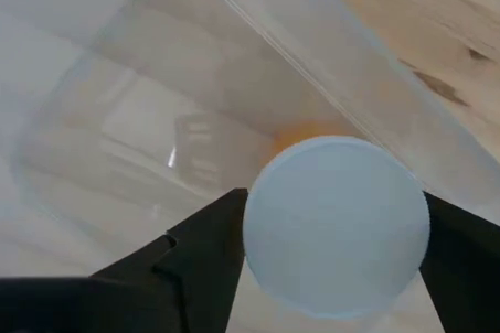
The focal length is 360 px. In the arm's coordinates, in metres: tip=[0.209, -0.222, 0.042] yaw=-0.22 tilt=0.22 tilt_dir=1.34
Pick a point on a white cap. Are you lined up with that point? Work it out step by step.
White cap: pixel (263, 235)
Where the gripper would land: (333, 203)
Error right in the image: about -0.019 m
Error up in the image: about 0.001 m
Image right, in the arm's axes = (cos(yaw), sin(yaw)) = (cos(-0.22), sin(-0.22)) = (0.976, -0.218)
Image up, in the arm's axes = (-sin(yaw), cos(yaw)) = (0.218, 0.976)
Move = error right * image right + error up * image up = -0.019 * (0.976, -0.218) + 0.001 * (0.218, 0.976) = (-0.018, 0.005) m
Target = tip + move = (0.209, -0.222) + (-0.018, 0.005) = (0.191, -0.217) m
Length of the move = sqrt((-0.018)^2 + 0.005^2) = 0.019 m
Lined up (within 0.02 m)? 0.019 < 0.02, so yes
